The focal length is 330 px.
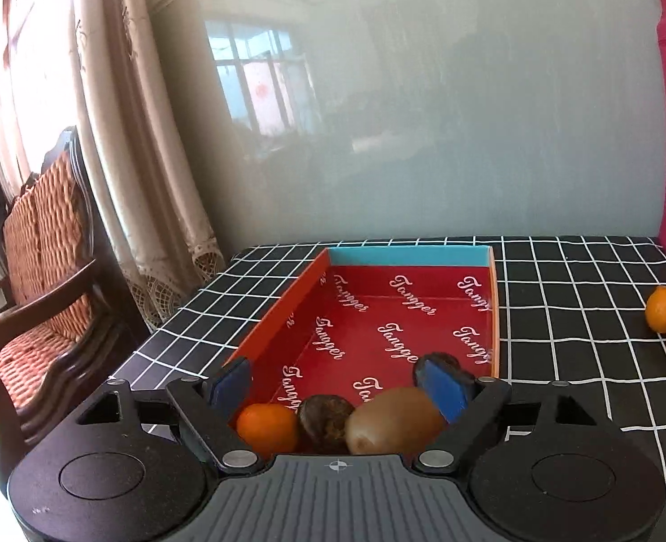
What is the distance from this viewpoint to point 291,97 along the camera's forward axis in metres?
0.463

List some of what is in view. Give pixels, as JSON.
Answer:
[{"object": "cushioned wooden chair", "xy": [34, 276]}]

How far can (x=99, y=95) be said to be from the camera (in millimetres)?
423

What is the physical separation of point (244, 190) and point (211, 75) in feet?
0.737

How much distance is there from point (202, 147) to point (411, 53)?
40.4 centimetres

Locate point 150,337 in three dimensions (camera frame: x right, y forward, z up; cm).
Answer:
(-22.7, 36.9, -8.1)

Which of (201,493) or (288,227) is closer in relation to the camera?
(201,493)

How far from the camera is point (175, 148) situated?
0.523m

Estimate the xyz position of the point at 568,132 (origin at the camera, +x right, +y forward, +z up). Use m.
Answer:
(0.303, 0.329, 0.182)

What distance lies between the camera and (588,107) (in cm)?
29.9

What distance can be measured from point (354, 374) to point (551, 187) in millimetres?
356

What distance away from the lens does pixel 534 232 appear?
1.335 ft

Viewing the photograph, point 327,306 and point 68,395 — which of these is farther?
point 68,395

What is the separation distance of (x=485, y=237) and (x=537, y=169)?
12.2 centimetres

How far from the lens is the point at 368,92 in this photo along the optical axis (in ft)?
1.372

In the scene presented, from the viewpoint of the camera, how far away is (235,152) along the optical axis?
0.548 metres

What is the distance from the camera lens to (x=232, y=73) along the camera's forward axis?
0.477 meters

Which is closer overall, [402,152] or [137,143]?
[402,152]
